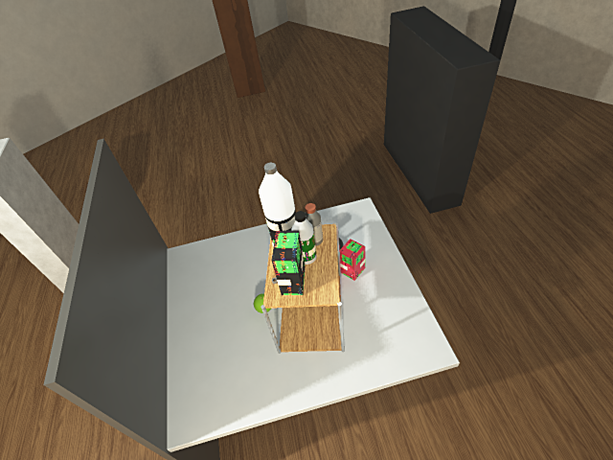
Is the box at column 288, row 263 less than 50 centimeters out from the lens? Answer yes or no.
No

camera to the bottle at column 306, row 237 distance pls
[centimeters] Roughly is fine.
106

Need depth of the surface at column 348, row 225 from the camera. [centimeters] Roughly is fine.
163

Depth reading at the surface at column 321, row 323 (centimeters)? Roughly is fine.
133

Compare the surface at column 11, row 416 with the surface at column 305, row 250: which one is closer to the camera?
surface at column 305, row 250

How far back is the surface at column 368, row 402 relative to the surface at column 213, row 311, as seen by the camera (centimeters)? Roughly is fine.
30

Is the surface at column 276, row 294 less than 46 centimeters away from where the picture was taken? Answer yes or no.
No

